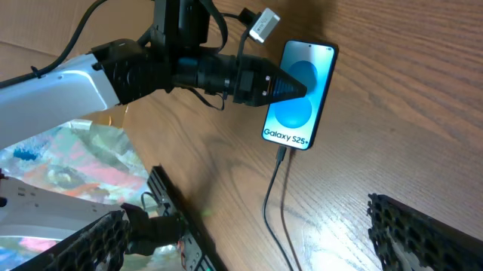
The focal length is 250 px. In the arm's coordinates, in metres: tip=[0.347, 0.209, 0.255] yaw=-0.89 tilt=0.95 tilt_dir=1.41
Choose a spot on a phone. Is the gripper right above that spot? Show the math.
Phone: pixel (309, 57)
Where the gripper would land: (396, 201)
Gap right in the picture ≈ -0.086 m
Gap up in the picture ≈ 0.210 m
Picture right, in the arm's axes = (cos(yaw), sin(yaw)) = (cos(-0.89), sin(-0.89)) = (0.629, -0.777)
Picture up, in the arm's axes = (-sin(yaw), cos(yaw)) = (0.777, 0.629)
Move = gap right × picture right + gap up × picture up = -0.086 × (0.629, -0.777) + 0.210 × (0.777, 0.629) = (0.109, 0.199) m
Goal = tip + move = (0.347, 0.209) + (0.109, 0.199) = (0.456, 0.408) m
Distance to move = √(0.109² + 0.199²) = 0.227 m
Lined up (within 0.02 m)? 0.227 ≥ 0.02, so no
